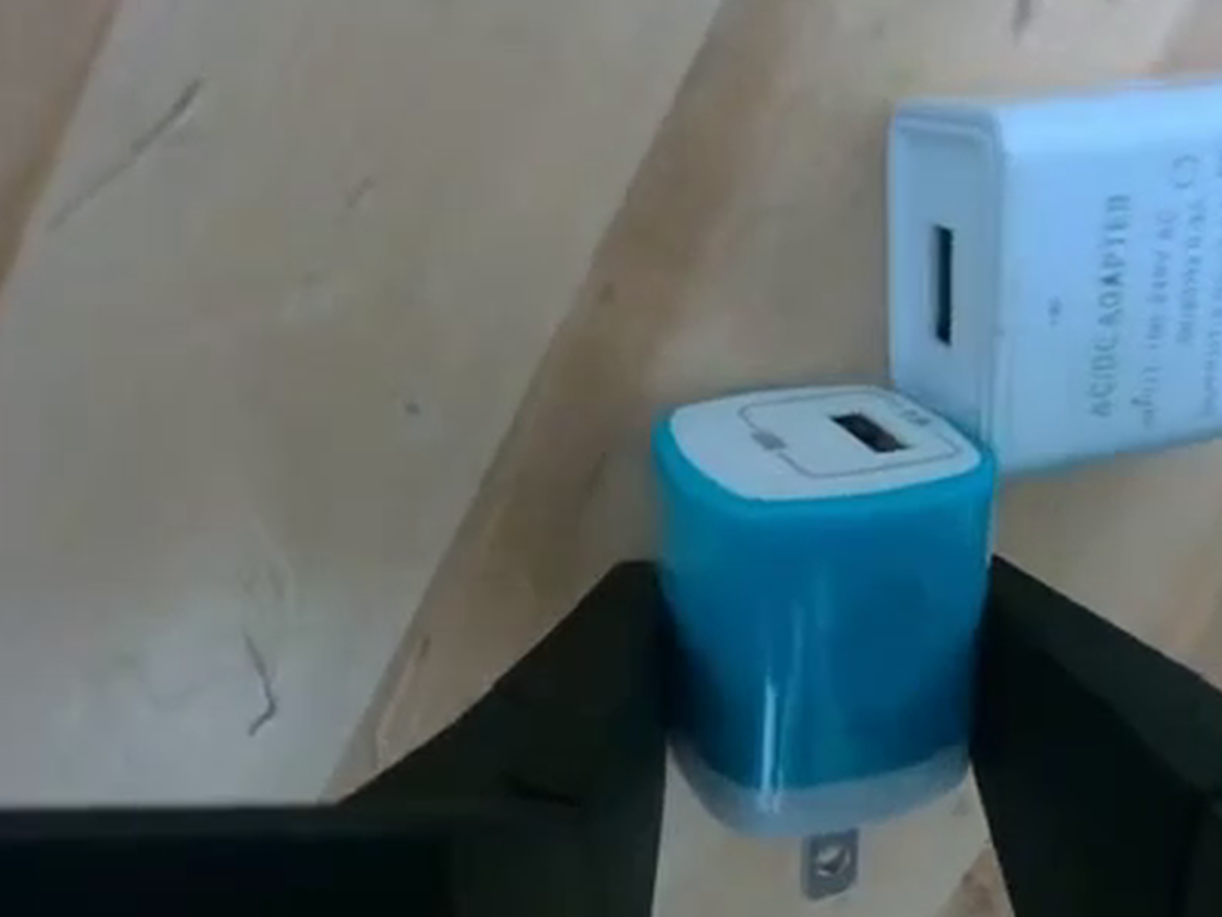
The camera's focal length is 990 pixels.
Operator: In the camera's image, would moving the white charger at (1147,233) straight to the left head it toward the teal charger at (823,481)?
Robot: yes
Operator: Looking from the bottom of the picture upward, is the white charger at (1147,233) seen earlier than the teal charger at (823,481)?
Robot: no
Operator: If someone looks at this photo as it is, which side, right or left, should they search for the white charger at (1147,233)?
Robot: right
